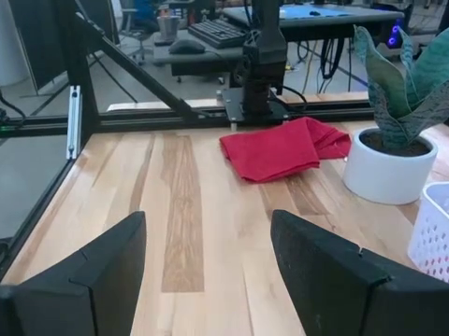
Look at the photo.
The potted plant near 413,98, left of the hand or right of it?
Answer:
My answer: right.
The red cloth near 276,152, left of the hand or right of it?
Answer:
My answer: right.
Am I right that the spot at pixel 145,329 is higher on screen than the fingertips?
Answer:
No.
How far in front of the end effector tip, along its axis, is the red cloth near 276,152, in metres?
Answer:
Looks like 0.392 metres.
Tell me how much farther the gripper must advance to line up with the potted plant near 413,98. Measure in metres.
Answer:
Around 0.283 metres forward.
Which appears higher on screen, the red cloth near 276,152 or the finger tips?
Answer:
In the picture, the red cloth near 276,152 appears higher than the finger tips.
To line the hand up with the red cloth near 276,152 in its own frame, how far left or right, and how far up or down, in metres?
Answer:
Move 0.149 metres right and 0.096 metres down.
